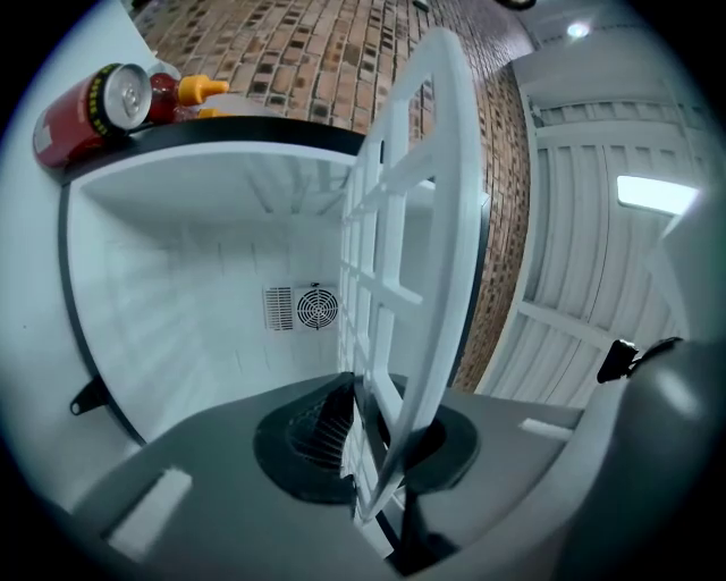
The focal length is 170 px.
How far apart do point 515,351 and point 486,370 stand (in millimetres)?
496

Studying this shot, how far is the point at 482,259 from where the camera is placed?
187mm

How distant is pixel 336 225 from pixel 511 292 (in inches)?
52.70

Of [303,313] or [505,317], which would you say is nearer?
[303,313]

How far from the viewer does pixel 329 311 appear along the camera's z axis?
335 mm

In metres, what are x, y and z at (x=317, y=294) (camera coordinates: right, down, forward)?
(-0.085, 0.012, 0.316)

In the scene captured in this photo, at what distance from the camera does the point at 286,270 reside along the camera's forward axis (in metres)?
0.287

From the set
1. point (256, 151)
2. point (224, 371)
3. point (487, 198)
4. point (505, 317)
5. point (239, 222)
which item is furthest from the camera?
point (505, 317)

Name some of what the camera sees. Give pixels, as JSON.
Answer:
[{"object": "shelf", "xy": [452, 228]}, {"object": "red can", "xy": [85, 108]}]

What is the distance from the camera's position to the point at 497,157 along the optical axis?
613mm

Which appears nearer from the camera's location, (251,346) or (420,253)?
(420,253)

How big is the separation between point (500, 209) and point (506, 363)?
1.655 metres

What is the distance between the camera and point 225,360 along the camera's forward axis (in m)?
0.277

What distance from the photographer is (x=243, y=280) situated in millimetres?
263

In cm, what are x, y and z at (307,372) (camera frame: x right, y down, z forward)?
(-12.0, 18.9, 34.8)

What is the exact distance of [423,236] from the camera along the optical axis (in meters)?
0.231

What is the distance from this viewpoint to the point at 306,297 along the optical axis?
31.1 centimetres

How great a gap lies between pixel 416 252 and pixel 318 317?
0.219 m
